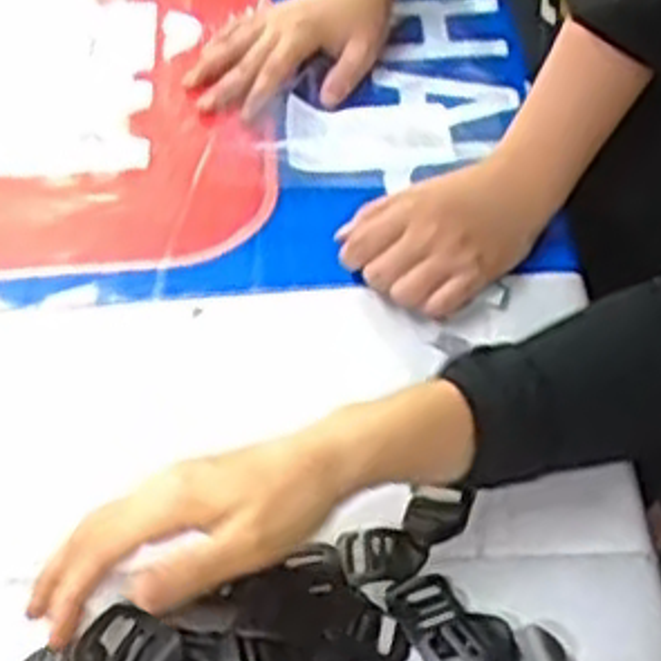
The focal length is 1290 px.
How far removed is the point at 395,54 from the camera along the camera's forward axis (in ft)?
2.889

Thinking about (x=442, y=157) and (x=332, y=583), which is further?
(x=442, y=157)

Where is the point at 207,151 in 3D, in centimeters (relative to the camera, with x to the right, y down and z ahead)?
(-7.5, -10.9, 80.7)

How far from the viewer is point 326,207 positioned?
0.781m

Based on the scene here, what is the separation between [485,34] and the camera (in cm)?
88.3

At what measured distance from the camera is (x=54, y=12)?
0.953 m

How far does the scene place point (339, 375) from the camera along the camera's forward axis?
2.335ft

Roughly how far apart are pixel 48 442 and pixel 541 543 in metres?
0.266

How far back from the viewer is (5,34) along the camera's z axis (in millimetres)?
935

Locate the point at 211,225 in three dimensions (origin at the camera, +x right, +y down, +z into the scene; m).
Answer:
(-0.070, -0.062, 0.776)

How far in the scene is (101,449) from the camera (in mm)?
682

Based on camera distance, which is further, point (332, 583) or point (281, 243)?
point (281, 243)

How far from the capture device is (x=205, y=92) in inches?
33.16

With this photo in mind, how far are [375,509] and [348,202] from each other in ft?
0.744

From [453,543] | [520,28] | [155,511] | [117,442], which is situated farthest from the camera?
[520,28]

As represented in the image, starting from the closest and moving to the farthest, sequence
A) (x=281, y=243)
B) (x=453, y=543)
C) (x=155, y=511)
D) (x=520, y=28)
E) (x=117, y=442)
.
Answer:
1. (x=155, y=511)
2. (x=453, y=543)
3. (x=117, y=442)
4. (x=281, y=243)
5. (x=520, y=28)

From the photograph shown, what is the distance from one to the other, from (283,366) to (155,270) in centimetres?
10.2

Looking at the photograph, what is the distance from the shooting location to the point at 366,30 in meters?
0.855

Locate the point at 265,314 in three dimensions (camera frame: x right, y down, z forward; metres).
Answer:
(-0.036, -0.008, 0.729)

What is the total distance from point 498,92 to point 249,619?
417 millimetres

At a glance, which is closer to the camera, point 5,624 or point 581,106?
point 5,624

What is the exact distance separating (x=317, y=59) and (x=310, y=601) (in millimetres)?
387

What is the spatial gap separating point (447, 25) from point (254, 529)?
0.481 m
